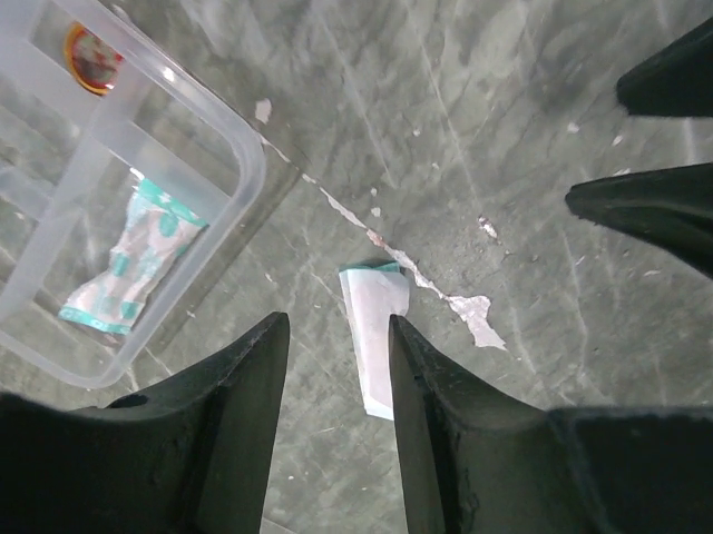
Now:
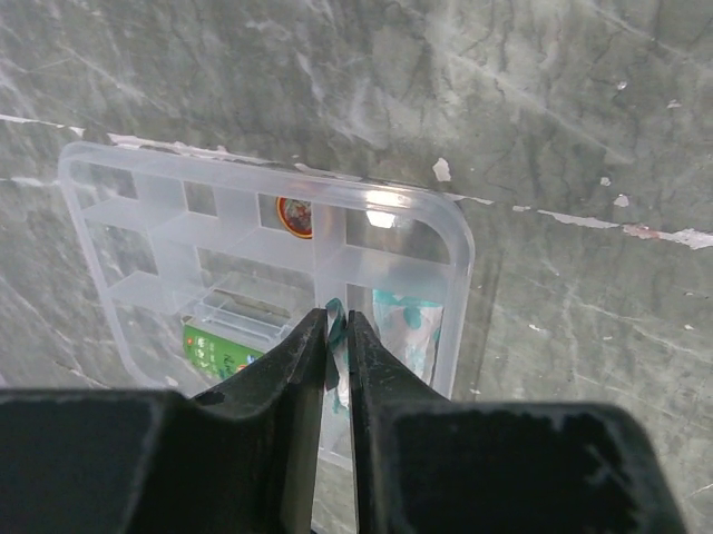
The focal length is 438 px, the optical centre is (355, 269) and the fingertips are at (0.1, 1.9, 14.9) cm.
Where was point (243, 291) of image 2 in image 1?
out of view
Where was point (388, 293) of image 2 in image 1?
[156, 190]
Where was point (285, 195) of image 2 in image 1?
[90, 28]
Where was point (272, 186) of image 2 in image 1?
[75, 5]
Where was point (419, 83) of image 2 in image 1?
[284, 25]
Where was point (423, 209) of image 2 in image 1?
[231, 133]
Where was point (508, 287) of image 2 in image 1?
[265, 236]
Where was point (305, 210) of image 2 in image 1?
[105, 61]
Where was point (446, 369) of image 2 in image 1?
[176, 287]
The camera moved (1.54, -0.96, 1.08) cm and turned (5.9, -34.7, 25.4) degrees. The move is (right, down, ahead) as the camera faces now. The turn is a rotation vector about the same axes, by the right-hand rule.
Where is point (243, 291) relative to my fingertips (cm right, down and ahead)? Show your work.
Match in image 1: out of view, so can't triangulate
Estimated depth: about 23.8 cm
Right of the camera = (x - centre x) * depth / focal length = (243 - 355) * 23.8 / 438 = -6.1 cm
Down from the camera = (y - centre y) * depth / focal length = (291 - 269) * 23.8 / 438 = 1.2 cm
From the fingertips = (right, down, depth) - fingertips = (-6.1, 1.2, 23.8) - (0.1, 1.9, 14.9) = (-6.2, -0.7, 8.9) cm
Between the fingers? no
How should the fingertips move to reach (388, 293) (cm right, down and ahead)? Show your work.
Match in image 1: (156, 190)
Lens distortion: small
Corrected for the turn = (156, 190) rotated by (-5.9, 34.7, -25.4) degrees = (423, 269)
Parallax in x = 423 - 388 = 35 px
Pixels from centre = 423 - 355 = 68 px
Depth = (focal length * move right - pixels from centre * move ahead) / parallax = (438 * 1.54 - 68 * 1.08) / 35 = (674.52 - 73.44) / 35 = 601.08 / 35 = 17.2 cm
Right of the camera = (x - centre x) * depth / focal length = (388 - 355) * 17.2 / 438 = 1.3 cm
Down from the camera = (y - centre y) * depth / focal length = (293 - 269) * 17.2 / 438 = 0.9 cm
From the fingertips = (right, down, depth) - fingertips = (1.3, 0.9, 17.2) - (0.1, 1.9, 14.9) = (1.2, -1.0, 2.3) cm
Between the fingers? no
